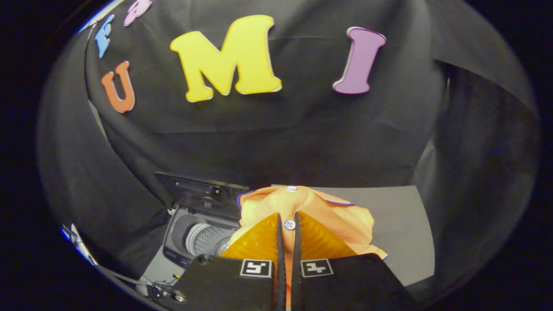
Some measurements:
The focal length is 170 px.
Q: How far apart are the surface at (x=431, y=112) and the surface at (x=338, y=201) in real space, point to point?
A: About 63.0 centimetres.
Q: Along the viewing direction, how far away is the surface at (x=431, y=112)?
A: About 42.5 centimetres.
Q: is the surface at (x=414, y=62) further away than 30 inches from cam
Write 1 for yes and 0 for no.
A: 0
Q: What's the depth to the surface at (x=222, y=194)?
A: About 45.3 centimetres.
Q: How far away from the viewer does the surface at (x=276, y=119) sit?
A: About 59.6 centimetres.
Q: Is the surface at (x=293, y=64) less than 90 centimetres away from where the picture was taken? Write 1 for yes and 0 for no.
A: 1
